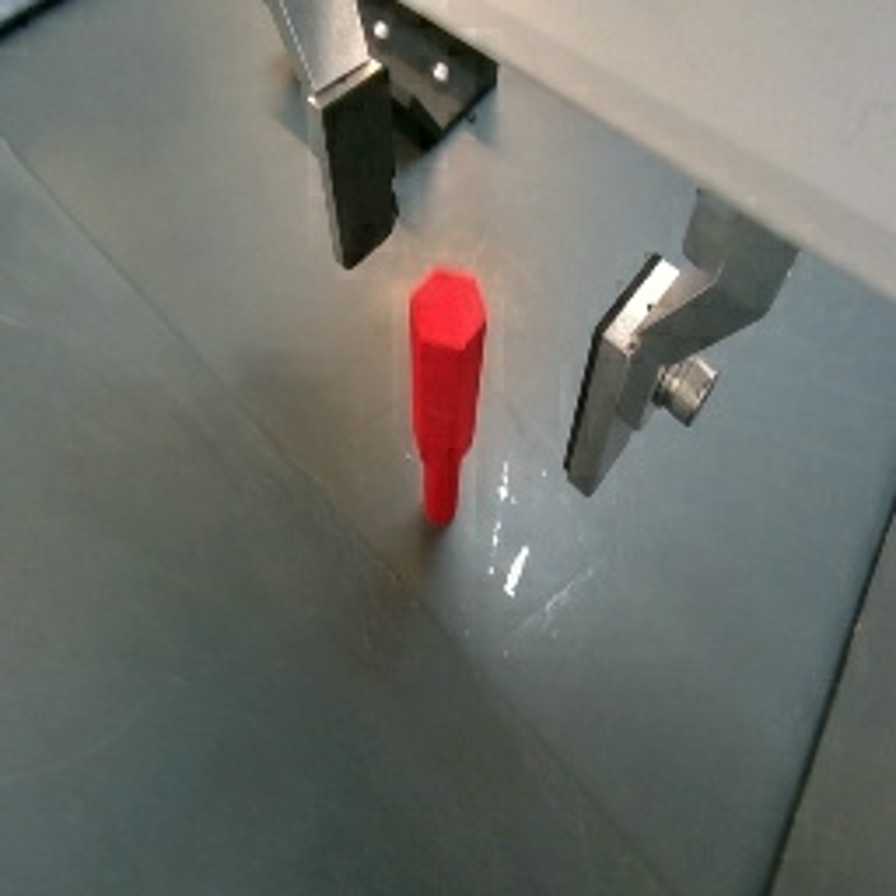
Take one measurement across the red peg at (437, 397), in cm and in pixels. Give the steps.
Physical span ≈ 1.9 cm
Edges: (414, 397), (477, 397)
Apparent span = 477 - 414 = 63 px
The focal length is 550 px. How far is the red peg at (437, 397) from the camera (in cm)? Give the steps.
Distance from the camera = focal length × physical span / apparent span = 550 × 1.9 / 63 = 16.6 cm
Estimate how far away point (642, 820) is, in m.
0.196
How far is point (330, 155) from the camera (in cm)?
14.6
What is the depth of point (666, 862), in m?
0.191
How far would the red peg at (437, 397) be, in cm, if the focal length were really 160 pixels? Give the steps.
Distance from the camera = focal length × physical span / apparent span = 160 × 1.9 / 63 = 4.8 cm
